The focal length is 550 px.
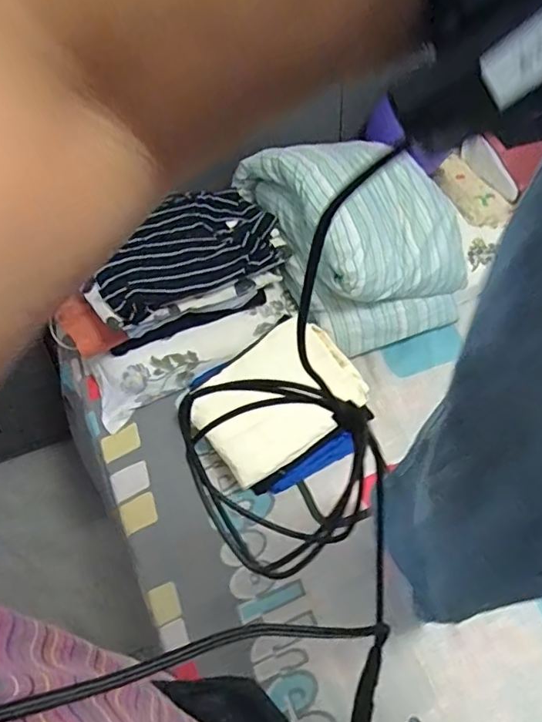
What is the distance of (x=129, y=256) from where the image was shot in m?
0.981

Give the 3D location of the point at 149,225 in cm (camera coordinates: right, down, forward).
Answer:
(-23.5, -26.1, 106.3)

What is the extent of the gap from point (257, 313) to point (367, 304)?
22.8 centimetres

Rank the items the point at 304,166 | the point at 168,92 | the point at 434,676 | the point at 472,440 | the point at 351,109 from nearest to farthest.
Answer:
1. the point at 168,92
2. the point at 472,440
3. the point at 434,676
4. the point at 304,166
5. the point at 351,109

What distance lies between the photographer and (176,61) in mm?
282

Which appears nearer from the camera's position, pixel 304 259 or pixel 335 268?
pixel 335 268

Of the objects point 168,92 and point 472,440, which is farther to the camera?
point 472,440

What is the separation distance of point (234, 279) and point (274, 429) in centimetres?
30.6

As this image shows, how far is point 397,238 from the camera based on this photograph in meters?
1.118

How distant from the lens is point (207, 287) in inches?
41.40

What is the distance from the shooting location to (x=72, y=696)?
158mm

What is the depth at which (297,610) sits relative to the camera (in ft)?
2.878

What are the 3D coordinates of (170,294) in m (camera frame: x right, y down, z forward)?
(-0.184, -0.120, 1.002)

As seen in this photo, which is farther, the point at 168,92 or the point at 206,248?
the point at 206,248

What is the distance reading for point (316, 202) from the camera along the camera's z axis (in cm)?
110.3

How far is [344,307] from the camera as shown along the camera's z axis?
112.4cm

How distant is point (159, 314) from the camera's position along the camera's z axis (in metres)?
1.021

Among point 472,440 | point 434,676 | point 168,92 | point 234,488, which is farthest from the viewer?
point 234,488

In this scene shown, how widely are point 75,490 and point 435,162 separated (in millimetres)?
1216

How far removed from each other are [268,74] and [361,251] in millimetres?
730

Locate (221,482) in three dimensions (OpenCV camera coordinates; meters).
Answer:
(-0.092, 0.225, 1.005)

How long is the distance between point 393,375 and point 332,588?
0.486 meters

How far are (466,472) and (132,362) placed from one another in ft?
2.502
